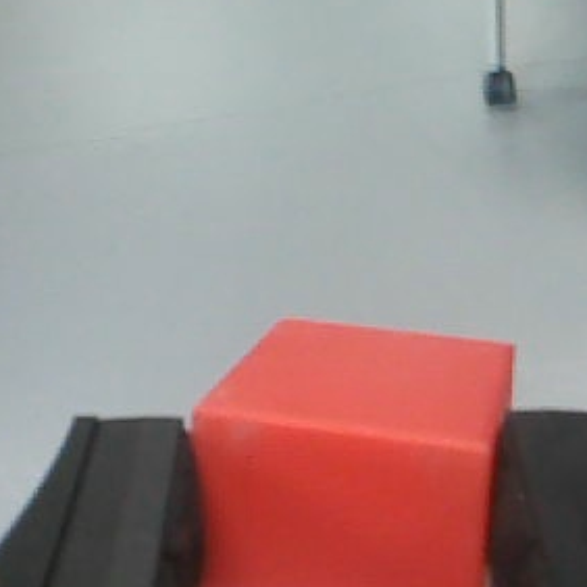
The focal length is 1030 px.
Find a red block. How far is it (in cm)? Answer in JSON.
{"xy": [346, 446], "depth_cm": 11.1}
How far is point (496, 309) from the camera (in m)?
1.307
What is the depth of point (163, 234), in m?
1.554
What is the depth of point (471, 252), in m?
1.382
